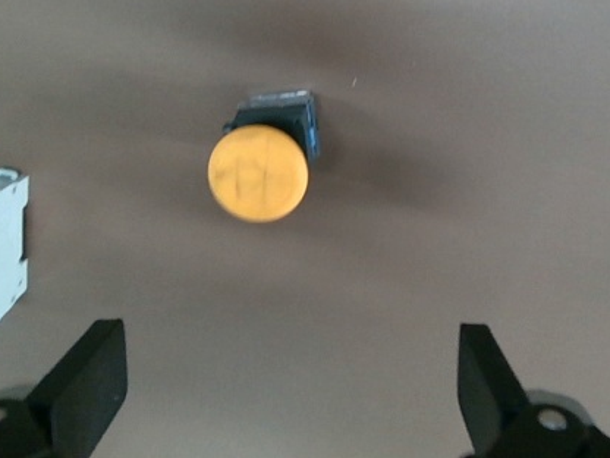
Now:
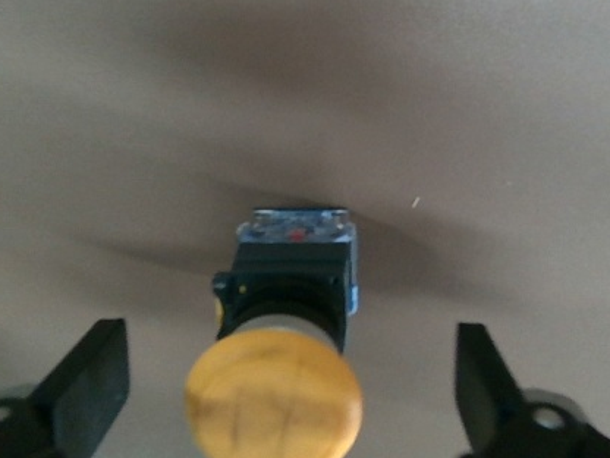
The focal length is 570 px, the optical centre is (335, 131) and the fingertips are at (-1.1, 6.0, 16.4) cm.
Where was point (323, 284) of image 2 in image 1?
[289, 123]
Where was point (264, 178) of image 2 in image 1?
[253, 78]
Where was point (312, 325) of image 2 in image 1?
[276, 129]
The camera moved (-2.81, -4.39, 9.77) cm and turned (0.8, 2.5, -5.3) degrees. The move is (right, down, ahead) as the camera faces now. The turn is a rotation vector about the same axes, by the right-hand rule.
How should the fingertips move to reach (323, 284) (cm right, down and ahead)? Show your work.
Same point in image 1: (289, 123)
Lens distortion: small
With the camera's turn undone = (289, 123) rotated by (-0.8, -2.5, 5.3) degrees = (264, 126)
Shift in y = 126 - 284 = -158 px
Pixels from centre = 126 - 131 = -5 px
Depth = (focal length * move down - pixels from centre * move ahead) / shift = (570 * (-4.39) - (-5) * 9.77) / (-158) = (-2502.3 - (-48.85)) / (-158) = -2453.45 / (-158) = 15.5 cm
Right of the camera = (x - centre x) * depth / focal length = (323 - 335) * 15.5 / 570 = -0.3 cm
Down from the camera = (y - centre y) * depth / focal length = (284 - 131) * 15.5 / 570 = 4.2 cm
From the fingertips = (right, down, depth) - fingertips = (-0.3, 4.2, 15.5) - (-1.1, 6.0, 16.4) = (0.8, -1.8, -0.9) cm
Between the fingers? no
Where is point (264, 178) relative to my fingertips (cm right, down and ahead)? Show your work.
Same point in image 1: (253, 78)
Lens distortion: small
With the camera's turn undone = (253, 78) rotated by (-0.8, -2.5, 5.3) degrees = (233, 77)
Shift in y = 77 - 178 = -101 px
Pixels from centre = 77 - 131 = -54 px
Depth = (focal length * move down - pixels from centre * move ahead) / shift = (570 * (-4.39) - (-54) * 9.77) / (-101) = (-2502.3 - (-527.58)) / (-101) = -1974.72 / (-101) = 19.6 cm
Right of the camera = (x - centre x) * depth / focal length = (264 - 335) * 19.6 / 570 = -2.4 cm
Down from the camera = (y - centre y) * depth / focal length = (178 - 131) * 19.6 / 570 = 1.6 cm
From the fingertips = (right, down, depth) - fingertips = (-2.4, 1.6, 19.6) - (-1.1, 6.0, 16.4) = (-1.3, -4.4, 3.2) cm
Between the fingers? no
